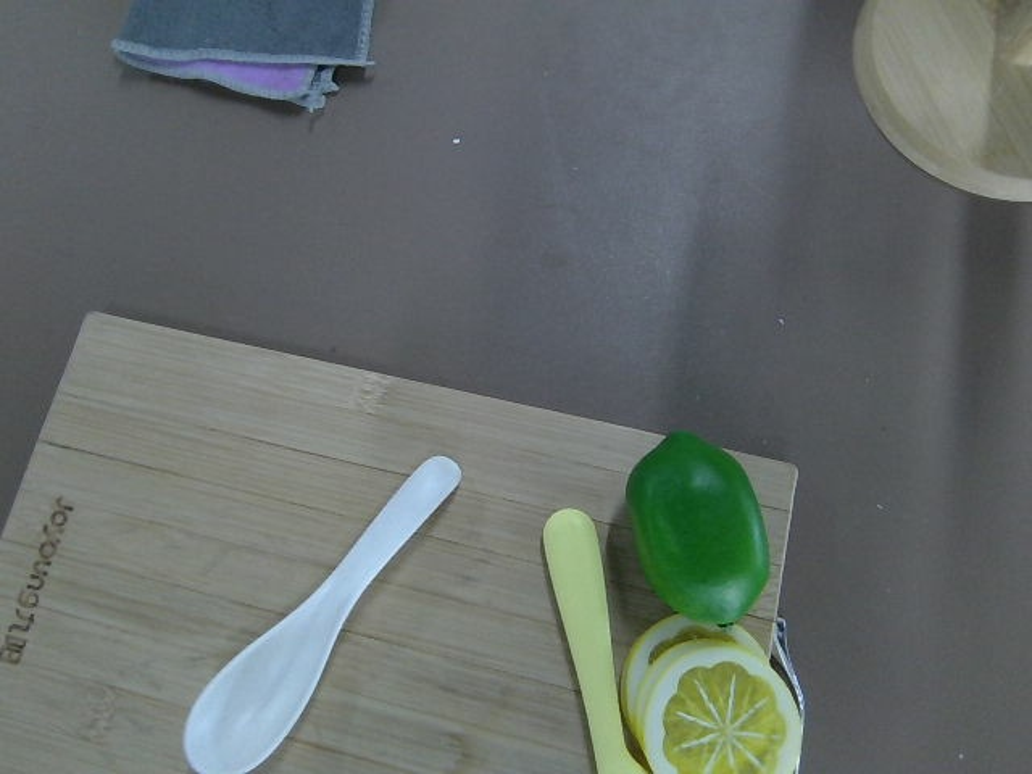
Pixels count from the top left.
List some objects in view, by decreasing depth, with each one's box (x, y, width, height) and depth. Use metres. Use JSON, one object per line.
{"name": "gray cloth", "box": [111, 0, 263, 110], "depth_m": 0.386}
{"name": "round wooden plate", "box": [853, 0, 179, 202], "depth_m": 0.360}
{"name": "wooden cutting board", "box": [0, 314, 668, 460], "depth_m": 0.327}
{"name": "yellow-green spoon", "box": [543, 510, 105, 264], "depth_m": 0.305}
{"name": "white spoon", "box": [184, 456, 277, 318], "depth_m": 0.296}
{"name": "lemon slice", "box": [619, 614, 147, 123], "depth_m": 0.294}
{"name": "lemon slice", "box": [639, 640, 162, 134], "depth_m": 0.279}
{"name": "green pepper", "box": [626, 432, 143, 192], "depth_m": 0.268}

